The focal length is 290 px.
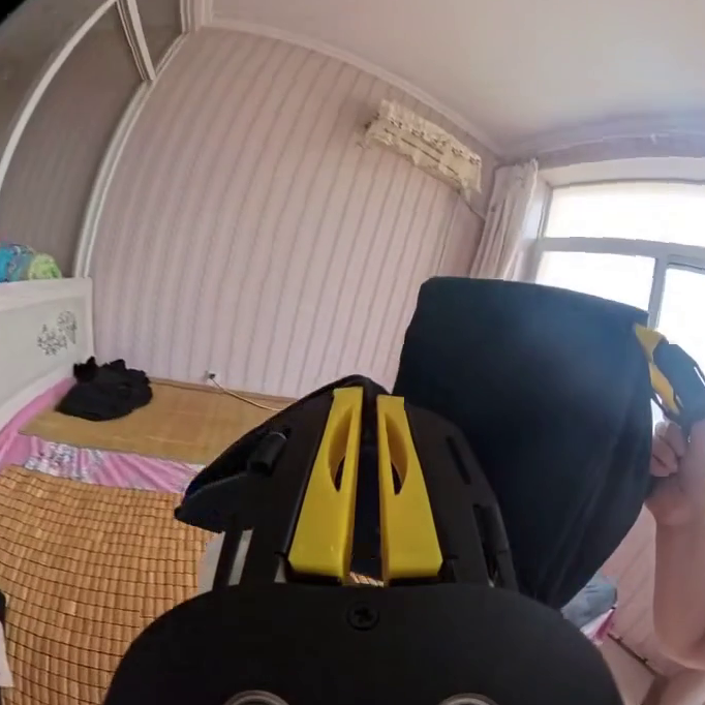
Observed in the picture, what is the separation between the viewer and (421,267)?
1.934m

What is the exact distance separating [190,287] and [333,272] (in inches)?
33.02

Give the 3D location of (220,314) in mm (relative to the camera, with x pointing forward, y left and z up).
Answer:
(1589, 757, 228)

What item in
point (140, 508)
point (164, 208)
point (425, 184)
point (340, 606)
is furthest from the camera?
point (425, 184)

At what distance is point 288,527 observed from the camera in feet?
0.204

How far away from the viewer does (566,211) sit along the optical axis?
1711 millimetres

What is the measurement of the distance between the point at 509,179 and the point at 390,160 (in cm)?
94.3

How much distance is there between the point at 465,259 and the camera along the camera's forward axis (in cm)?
203.0

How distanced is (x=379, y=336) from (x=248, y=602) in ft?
6.293

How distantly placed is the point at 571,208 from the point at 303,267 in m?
2.007

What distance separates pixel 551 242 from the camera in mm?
1801

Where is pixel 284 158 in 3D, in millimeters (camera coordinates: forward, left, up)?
(1487, 405, 1133)

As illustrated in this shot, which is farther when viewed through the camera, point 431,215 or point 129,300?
point 431,215

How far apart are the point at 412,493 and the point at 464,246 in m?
2.258

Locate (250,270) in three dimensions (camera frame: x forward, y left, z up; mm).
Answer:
(1594, 582, 476)

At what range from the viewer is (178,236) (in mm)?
1403

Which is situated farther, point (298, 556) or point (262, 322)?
point (262, 322)

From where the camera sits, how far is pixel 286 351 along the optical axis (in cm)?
176.8

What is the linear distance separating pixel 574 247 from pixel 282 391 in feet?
7.396

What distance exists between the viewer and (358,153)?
1.606 m

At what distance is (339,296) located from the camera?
1.800m

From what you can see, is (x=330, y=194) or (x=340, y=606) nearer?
(x=340, y=606)

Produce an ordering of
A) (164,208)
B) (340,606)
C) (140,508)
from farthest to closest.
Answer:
1. (164,208)
2. (140,508)
3. (340,606)
